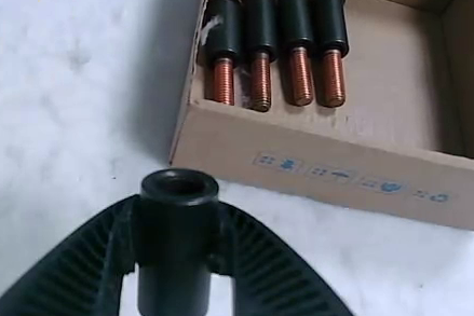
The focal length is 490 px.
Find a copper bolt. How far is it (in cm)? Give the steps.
Location: (334, 76)
Edge pixels: (331, 50), (335, 107)
Apparent size = sqrt((335 - 331)^2 + (107 - 50)^2) = 57 px
Physical size ≈ 3.0 cm
Distance = focal length * physical size / apparent size = 490 * 3.0 / 57 = 25.8 cm
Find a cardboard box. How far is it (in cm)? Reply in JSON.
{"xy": [432, 140], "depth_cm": 24.8}
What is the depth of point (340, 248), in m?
0.21
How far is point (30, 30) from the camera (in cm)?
24.5
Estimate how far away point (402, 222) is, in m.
0.22
